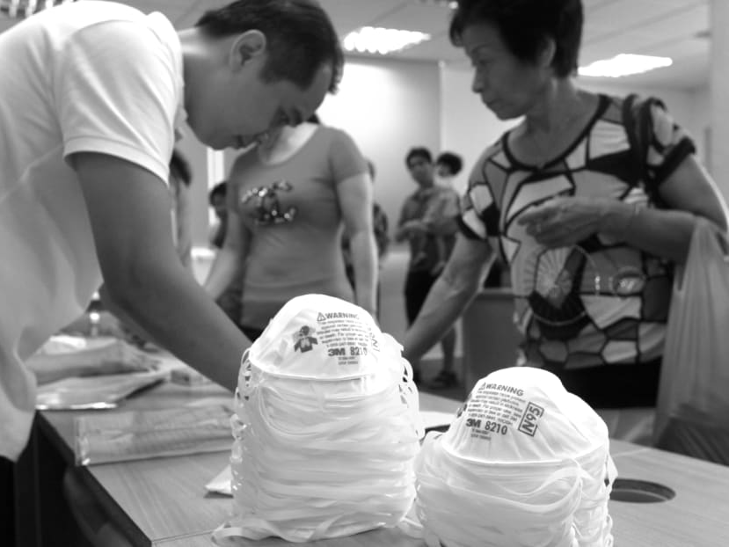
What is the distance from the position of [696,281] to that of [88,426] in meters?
0.95

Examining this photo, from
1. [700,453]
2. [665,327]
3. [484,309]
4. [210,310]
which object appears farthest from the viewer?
[484,309]

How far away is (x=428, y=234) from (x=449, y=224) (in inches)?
6.2

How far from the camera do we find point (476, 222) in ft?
5.00

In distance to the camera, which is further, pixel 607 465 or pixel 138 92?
pixel 138 92

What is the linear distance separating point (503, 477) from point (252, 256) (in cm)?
156

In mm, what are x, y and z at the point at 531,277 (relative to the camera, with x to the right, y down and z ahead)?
(303, 7, 1375)

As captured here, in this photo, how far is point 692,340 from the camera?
117 cm

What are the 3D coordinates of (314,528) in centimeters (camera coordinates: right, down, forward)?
(-4, 20, 60)

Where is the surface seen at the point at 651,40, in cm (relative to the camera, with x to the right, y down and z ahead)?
(230, -187, 610)

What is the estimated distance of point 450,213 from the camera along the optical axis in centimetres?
518

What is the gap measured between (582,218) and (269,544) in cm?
82

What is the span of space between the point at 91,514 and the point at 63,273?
332 millimetres

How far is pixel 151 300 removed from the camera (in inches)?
33.3

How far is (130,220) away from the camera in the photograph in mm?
837

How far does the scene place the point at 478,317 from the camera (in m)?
2.88

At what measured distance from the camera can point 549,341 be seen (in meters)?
1.35

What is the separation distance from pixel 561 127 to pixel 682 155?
21 cm

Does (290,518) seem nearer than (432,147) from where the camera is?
Yes

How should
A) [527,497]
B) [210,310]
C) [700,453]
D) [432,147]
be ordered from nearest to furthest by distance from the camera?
[527,497] < [210,310] < [700,453] < [432,147]

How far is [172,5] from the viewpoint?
4.57 metres

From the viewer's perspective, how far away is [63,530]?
1.35m

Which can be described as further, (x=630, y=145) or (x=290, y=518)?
(x=630, y=145)
